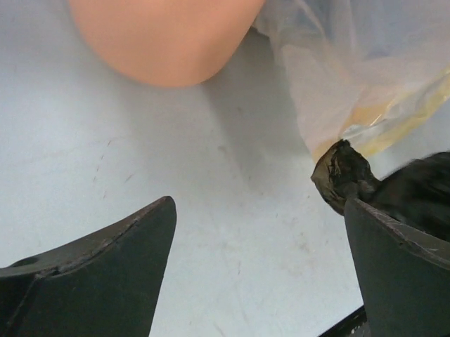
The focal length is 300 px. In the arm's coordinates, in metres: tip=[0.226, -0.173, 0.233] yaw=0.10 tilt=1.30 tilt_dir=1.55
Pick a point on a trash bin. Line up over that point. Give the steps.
Trash bin: at (159, 42)
Where the gripper would land: (179, 254)
Offset right in the picture ≈ -0.058 m
Offset up in the picture ≈ 0.196 m
Picture right, in the arm's axes = (cos(yaw), sin(yaw)) = (cos(0.10), sin(0.10)) = (0.995, 0.100)
Picture up, in the arm's axes = (-sin(yaw), cos(yaw)) = (-0.100, 0.995)
Move = offset right × picture right + offset up × picture up = -0.058 × (0.995, 0.100) + 0.196 × (-0.100, 0.995) = (-0.077, 0.189) m
Target = tip + move = (0.226, -0.173) + (-0.077, 0.189) = (0.149, 0.016) m
Distance to move = √((-0.077)² + 0.189²) = 0.204 m
Already lined up (within 0.02 m)? 0.204 ≥ 0.02, so no
